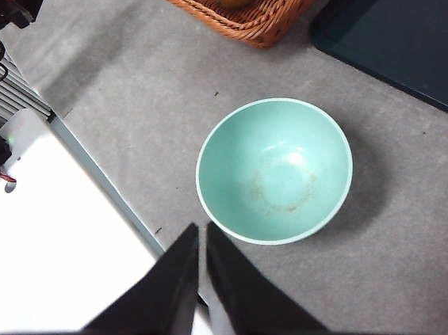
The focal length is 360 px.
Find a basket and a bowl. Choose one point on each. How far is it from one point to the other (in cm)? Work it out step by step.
Basket: at (260, 23), depth: about 32.7 cm
Bowl: at (274, 167), depth: about 32.8 cm
Difference in the image plane: about 13.3 cm
Depth difference = 32.8 - 32.7 = 0.1 cm
Total distance = sqrt(difference in the image plane^2 + depth difference^2) = sqrt(13.3^2 + 0.1^2) = 13.3 cm
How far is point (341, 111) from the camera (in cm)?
32.9
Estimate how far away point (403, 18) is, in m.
0.337
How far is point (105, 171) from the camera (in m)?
0.409
